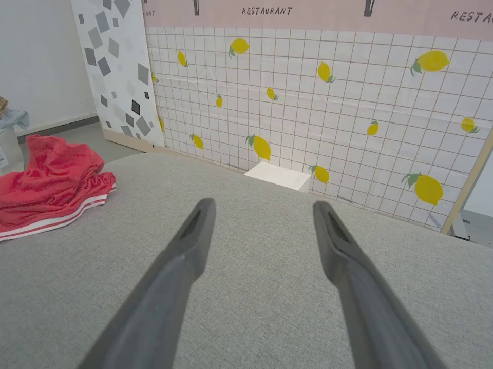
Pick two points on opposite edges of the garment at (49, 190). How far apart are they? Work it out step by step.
Real span ≈ 15.8 cm
Endpoints: (9, 240), (87, 145)
Span in pixels = √((87 - 9)² + (240 - 145)²) = 123 px
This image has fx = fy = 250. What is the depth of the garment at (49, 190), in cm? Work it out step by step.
Depth = focal length × real span / span in pixels = 250 × 15.8 / 123 = 32.1 cm
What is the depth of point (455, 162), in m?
0.715
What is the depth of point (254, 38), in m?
0.855
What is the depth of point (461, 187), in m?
0.731
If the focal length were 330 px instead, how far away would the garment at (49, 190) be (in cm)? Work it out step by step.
Depth = focal length × real span / span in pixels = 330 × 15.8 / 123 = 42.4 cm
